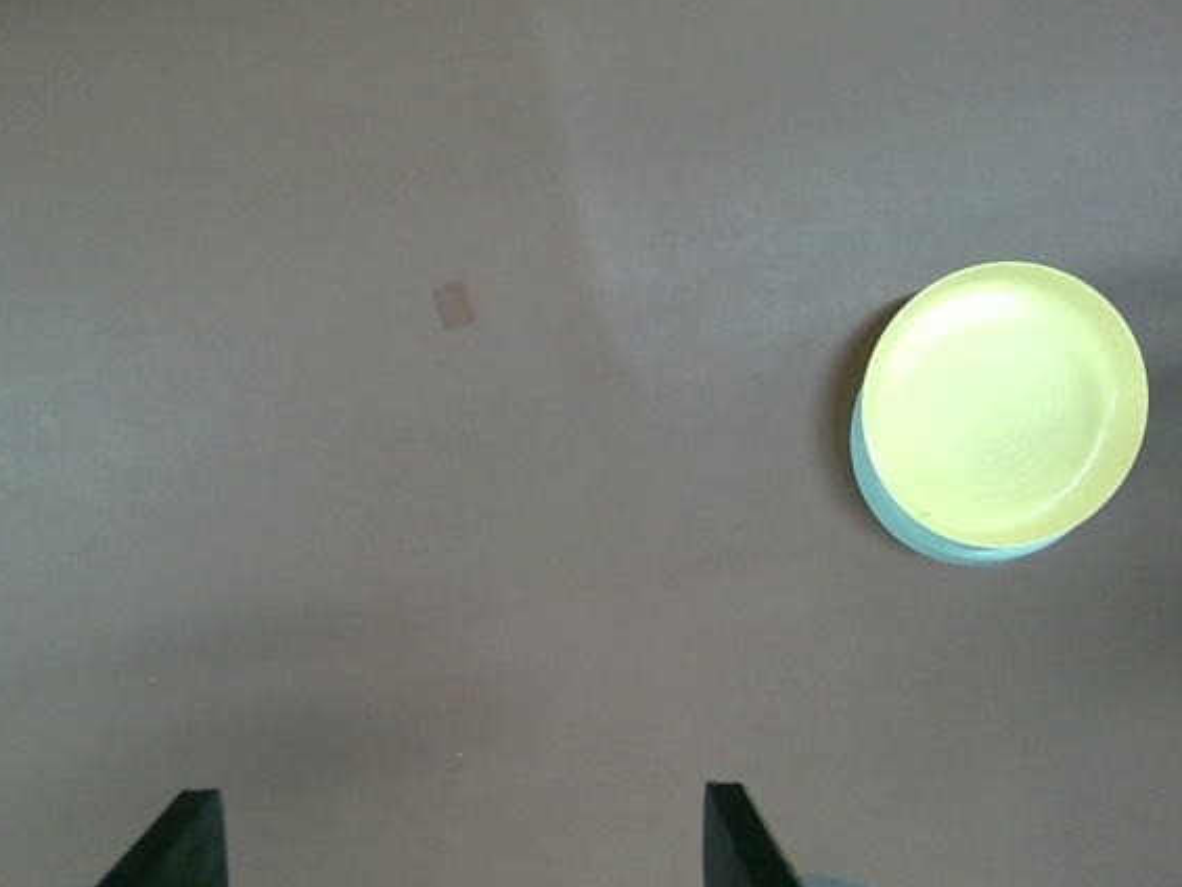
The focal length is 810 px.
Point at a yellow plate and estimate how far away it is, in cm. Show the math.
Position in the image: (1003, 392)
Opposite edges: (1005, 262), (1005, 544)
Size in pixels = 544 - 262 = 282 px
Real size ≈ 18.3 cm
Distance = focal length × real size / size in pixels = 810 × 18.3 / 282 = 52.6 cm
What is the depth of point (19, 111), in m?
0.55
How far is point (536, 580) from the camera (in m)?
0.57
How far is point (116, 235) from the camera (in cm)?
55.4
